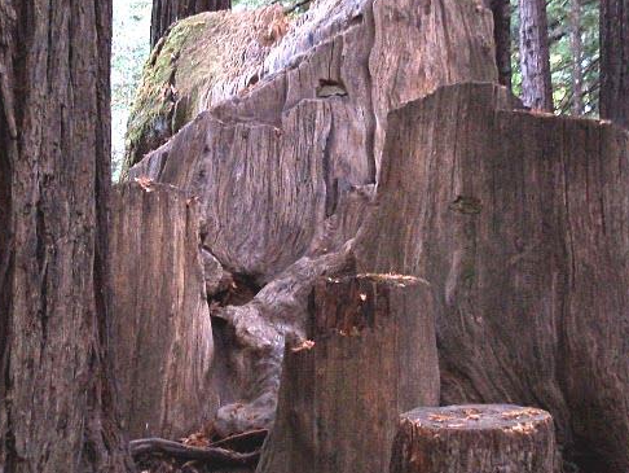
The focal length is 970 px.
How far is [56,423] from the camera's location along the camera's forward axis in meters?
2.19

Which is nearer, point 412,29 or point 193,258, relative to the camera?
point 193,258

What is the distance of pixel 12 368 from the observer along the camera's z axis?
2.10 meters

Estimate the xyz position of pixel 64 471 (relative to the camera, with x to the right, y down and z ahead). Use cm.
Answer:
(-58, 54, 223)

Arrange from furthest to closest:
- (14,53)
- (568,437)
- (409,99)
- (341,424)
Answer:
(409,99), (568,437), (341,424), (14,53)

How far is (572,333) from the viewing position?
12.2 feet

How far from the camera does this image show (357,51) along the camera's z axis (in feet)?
17.0

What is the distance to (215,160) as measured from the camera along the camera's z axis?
504cm

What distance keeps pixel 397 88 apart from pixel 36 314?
132 inches

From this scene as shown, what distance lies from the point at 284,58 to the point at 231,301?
1532mm

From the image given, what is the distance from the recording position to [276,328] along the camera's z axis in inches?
173

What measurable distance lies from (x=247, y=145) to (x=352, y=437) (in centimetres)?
220

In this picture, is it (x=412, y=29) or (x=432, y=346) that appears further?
(x=412, y=29)

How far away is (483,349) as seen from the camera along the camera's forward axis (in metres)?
3.85

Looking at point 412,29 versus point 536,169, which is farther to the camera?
point 412,29

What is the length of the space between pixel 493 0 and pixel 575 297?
8.87 metres

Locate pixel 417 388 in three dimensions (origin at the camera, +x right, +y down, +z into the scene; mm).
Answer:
(341, 503, 3266)

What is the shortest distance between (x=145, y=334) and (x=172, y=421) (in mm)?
384

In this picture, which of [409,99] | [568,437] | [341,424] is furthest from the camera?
[409,99]

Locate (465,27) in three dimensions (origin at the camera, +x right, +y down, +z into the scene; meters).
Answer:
(0.85, -1.17, 5.42)

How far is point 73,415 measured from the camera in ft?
7.33

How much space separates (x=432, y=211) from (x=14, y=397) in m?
2.20

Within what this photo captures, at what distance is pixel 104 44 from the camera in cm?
230
